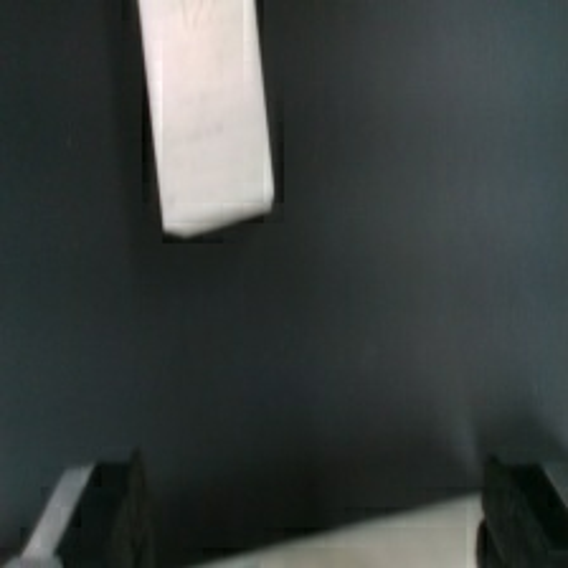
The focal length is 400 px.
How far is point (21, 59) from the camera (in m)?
0.13
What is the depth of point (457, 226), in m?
0.14
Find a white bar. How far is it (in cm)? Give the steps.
Position in the image: (204, 69)
Endpoints: (153, 119), (264, 107)
Size in pixels = √((264 − 153)² + (119 − 107)²) = 112 px
Physical size ≈ 3.0 cm
Distance = focal length × physical size / size in pixels = 400 × 3.0 / 112 = 10.7 cm
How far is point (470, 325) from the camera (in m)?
0.15
